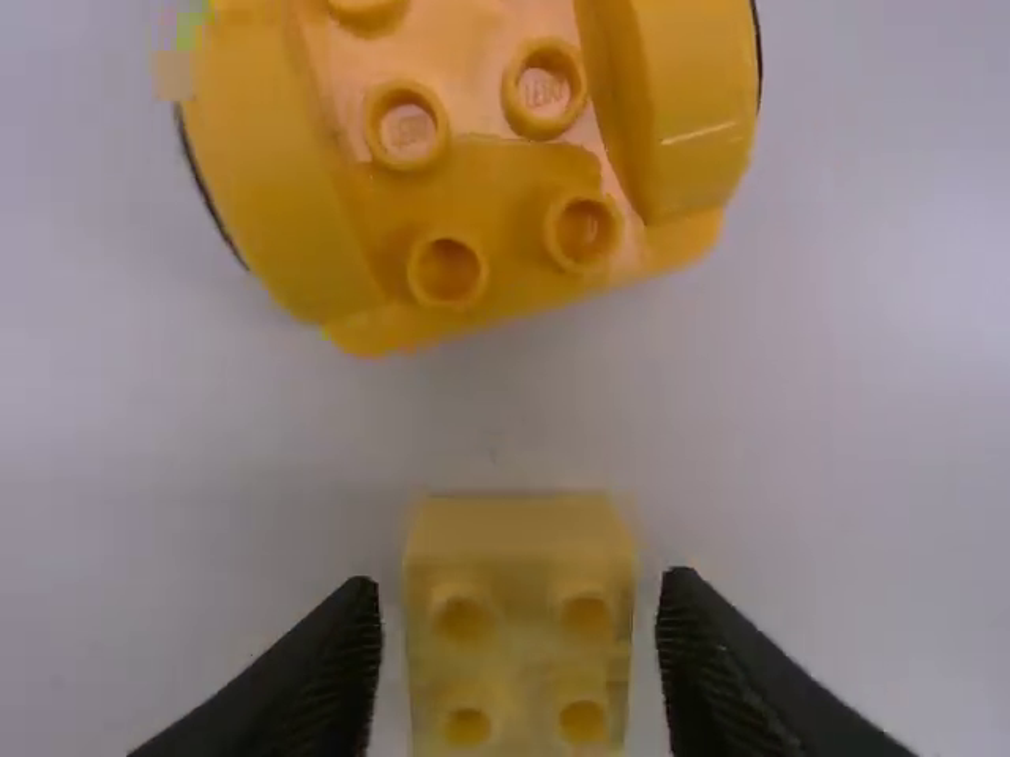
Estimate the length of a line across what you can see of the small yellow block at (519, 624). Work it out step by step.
Real size ≈ 3.2 cm
Endpoints: (404, 624), (633, 624)
Apparent size = 633 − 404 = 229 px
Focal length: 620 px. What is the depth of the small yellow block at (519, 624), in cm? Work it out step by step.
Depth = focal length × real size / apparent size = 620 × 3.2 / 229 = 8.7 cm
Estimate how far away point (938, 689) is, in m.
0.123
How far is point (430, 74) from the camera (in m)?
0.068
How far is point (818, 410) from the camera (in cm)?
10.6
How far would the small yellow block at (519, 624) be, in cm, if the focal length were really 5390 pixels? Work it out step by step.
Depth = focal length × real size / apparent size = 5390 × 3.2 / 229 = 75.3 cm
